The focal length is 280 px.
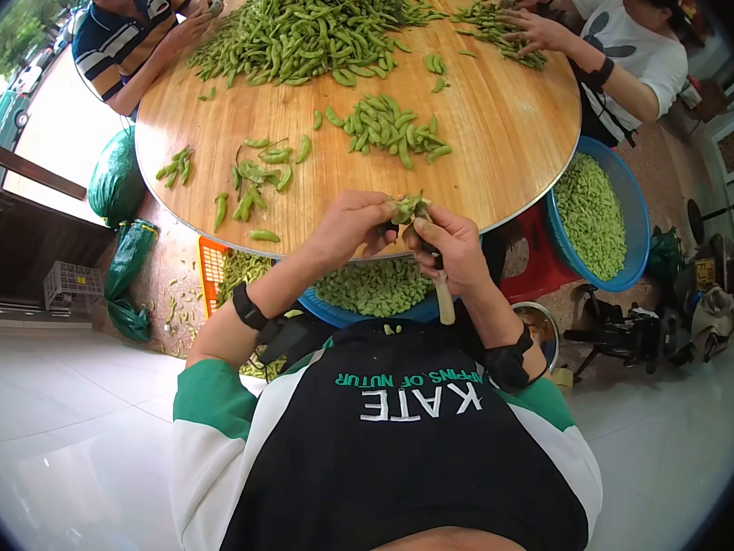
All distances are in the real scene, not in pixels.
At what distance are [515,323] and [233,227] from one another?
17.28 inches

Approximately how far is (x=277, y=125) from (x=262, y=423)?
0.457 meters

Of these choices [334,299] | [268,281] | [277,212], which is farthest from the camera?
[334,299]

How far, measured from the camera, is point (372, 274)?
0.605m

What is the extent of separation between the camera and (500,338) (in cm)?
32.9

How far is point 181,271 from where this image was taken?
4.024 feet

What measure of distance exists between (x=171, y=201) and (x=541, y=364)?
26.90 inches

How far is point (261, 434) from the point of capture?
7.26 inches

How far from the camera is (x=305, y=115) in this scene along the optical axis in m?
0.429

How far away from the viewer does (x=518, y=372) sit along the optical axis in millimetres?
313

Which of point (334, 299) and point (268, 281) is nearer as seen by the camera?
point (268, 281)

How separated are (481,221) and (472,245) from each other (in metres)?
0.129

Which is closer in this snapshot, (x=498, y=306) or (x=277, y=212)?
(x=498, y=306)

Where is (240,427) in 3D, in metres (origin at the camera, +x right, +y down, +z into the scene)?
(-0.109, 0.136, 0.205)

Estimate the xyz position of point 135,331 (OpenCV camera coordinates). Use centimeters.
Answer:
(-118.5, 30.2, 106.8)

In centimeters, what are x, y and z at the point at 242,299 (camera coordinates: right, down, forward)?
(-14.4, 2.9, 30.4)

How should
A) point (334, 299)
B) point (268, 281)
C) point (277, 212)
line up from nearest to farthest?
point (268, 281), point (277, 212), point (334, 299)

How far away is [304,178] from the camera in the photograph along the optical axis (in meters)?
0.418

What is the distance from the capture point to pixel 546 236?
0.673 meters

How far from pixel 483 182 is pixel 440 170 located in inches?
2.88

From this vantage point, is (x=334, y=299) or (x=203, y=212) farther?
(x=334, y=299)

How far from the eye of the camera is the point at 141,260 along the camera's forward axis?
1.213 meters

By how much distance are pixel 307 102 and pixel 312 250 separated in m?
0.325
